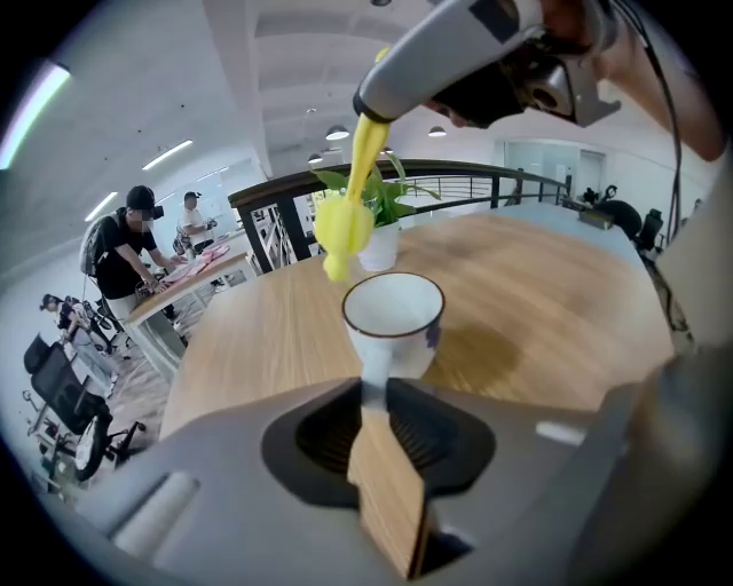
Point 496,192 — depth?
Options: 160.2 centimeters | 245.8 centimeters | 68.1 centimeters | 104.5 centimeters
104.5 centimeters
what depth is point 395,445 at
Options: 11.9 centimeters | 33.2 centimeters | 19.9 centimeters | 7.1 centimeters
11.9 centimeters
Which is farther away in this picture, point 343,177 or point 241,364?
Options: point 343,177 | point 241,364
point 343,177
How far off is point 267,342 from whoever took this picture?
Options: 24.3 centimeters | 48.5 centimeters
24.3 centimeters
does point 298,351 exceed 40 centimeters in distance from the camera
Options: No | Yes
No
